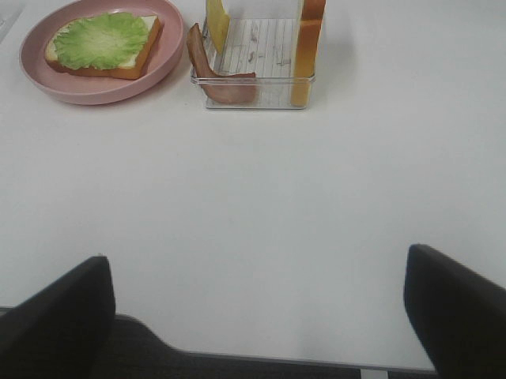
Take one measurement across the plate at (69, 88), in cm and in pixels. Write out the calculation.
True size ≈ 19.5 cm
Opposite edges: (20, 52), (181, 52)
Size in the image = 181 − 20 = 161 px
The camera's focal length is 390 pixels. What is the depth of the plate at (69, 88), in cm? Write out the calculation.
Depth = focal length × true size / size in the image = 390 × 19.5 / 161 = 47.2 cm
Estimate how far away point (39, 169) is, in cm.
41.9
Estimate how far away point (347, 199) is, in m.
0.372
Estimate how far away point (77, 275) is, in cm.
10.2
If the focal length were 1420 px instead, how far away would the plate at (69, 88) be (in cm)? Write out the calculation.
Depth = focal length × true size / size in the image = 1420 × 19.5 / 161 = 172.0 cm
